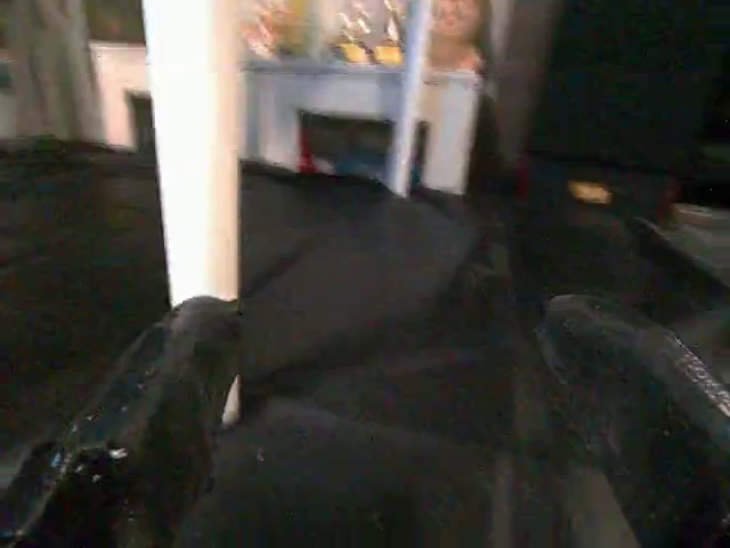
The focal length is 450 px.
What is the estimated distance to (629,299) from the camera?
1.299 feet

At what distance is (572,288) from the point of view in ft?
1.337

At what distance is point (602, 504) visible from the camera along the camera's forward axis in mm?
180

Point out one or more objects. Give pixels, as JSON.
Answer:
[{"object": "white cabinet", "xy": [343, 111]}]

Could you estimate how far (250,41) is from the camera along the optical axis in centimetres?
95.0
